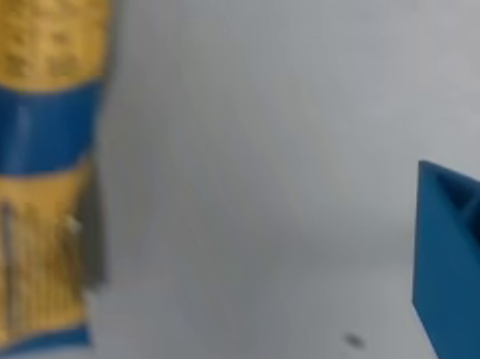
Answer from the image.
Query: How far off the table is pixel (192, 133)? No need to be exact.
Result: about 0 cm
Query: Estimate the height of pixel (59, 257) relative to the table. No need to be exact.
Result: about 3 cm
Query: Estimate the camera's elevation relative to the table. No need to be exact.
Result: about 29 cm
